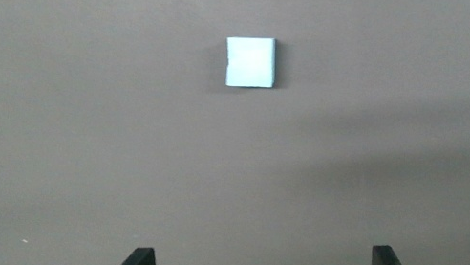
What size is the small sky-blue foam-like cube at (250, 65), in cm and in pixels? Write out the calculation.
Actual size ≈ 6.6 cm
Edges: (250, 37), (250, 86)
Apparent size = 86 - 37 = 49 px
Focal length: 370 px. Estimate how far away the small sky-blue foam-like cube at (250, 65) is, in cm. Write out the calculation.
Distance from the camera = focal length * actual size / apparent size = 370 * 6.6 / 49 = 49.8 cm
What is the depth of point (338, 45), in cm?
52.6
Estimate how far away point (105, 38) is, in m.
0.53
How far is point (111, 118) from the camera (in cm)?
55.6
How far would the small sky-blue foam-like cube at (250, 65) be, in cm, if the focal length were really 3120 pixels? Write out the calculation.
Distance from the camera = focal length * actual size / apparent size = 3120 * 6.6 / 49 = 420.2 cm
